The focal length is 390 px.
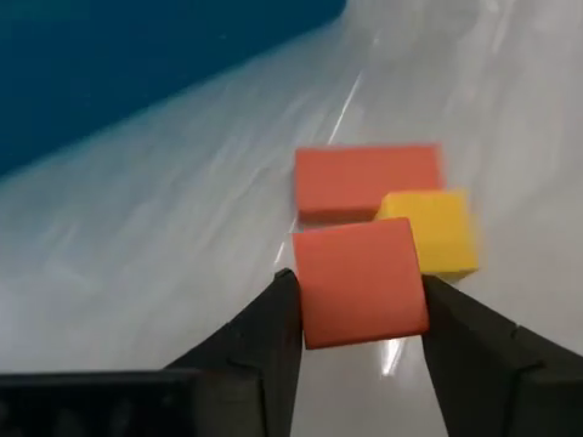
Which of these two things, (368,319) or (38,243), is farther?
(38,243)

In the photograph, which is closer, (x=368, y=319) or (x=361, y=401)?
(x=368, y=319)

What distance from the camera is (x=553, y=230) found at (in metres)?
0.166

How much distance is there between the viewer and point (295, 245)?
101mm

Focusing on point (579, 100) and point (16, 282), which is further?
point (579, 100)

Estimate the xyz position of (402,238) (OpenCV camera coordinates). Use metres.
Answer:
(0.029, 0.005, 0.100)

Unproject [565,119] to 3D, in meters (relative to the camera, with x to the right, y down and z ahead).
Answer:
(0.139, -0.050, 0.187)

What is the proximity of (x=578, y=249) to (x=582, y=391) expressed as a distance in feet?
0.495

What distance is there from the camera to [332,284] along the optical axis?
9.8 cm

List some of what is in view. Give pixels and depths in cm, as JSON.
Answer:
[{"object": "red cube", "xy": [360, 281], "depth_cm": 9.8}, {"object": "yellow cube", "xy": [432, 227], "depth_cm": 13.6}, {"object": "red bar", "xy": [366, 180], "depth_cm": 16.0}]

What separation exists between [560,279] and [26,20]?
219 millimetres

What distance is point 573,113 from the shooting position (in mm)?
188

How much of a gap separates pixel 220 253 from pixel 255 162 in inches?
1.77

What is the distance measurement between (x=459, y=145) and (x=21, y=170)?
200 mm

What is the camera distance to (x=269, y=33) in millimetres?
192

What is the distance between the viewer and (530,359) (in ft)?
0.191

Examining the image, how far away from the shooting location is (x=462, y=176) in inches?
6.97

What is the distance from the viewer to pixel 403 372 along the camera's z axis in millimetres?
148
